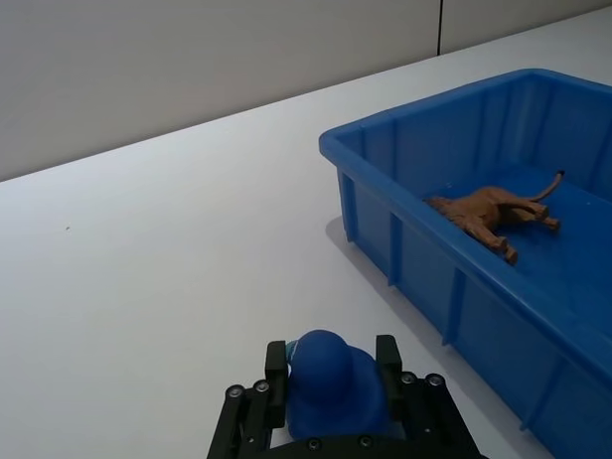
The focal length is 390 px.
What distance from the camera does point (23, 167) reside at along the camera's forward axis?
405mm

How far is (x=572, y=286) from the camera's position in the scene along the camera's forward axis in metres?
0.205

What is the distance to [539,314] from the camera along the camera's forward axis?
0.381 feet

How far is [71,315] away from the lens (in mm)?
237

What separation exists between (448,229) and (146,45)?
381mm

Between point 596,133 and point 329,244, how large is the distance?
18.4 cm

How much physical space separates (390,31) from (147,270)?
440mm

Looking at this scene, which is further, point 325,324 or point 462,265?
point 325,324

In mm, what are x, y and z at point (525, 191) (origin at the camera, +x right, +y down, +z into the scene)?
(156, -27, 276)

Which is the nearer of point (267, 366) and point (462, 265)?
point (462, 265)

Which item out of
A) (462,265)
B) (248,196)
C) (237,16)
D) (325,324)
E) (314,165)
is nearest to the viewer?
(462,265)

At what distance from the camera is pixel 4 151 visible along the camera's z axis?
0.391 m

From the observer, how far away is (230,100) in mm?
466

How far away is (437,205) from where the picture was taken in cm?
22.0

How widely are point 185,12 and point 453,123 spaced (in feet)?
0.994

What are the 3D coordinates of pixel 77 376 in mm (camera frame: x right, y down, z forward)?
(-118, 76, 203)

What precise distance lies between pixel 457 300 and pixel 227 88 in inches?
15.14

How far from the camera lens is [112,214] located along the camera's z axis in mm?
320

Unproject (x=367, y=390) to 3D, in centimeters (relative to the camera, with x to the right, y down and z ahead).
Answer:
(2.5, 6.6, 16.0)

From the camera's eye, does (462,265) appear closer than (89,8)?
Yes

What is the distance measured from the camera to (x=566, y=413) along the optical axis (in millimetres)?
132

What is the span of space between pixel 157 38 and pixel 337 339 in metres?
0.376

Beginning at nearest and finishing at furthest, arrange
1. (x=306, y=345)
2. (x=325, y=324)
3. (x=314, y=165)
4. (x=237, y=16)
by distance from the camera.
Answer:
(x=306, y=345) < (x=325, y=324) < (x=314, y=165) < (x=237, y=16)
